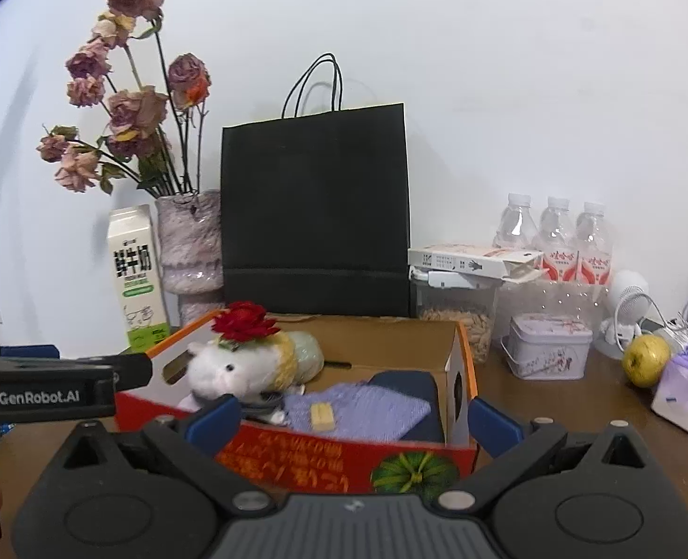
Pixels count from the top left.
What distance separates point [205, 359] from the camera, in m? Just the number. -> 0.267
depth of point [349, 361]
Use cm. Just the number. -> 43.7
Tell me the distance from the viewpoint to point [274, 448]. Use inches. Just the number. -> 8.5
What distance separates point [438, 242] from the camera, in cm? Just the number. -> 50.5
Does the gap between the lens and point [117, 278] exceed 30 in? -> no
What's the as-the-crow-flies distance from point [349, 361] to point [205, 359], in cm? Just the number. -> 21.3
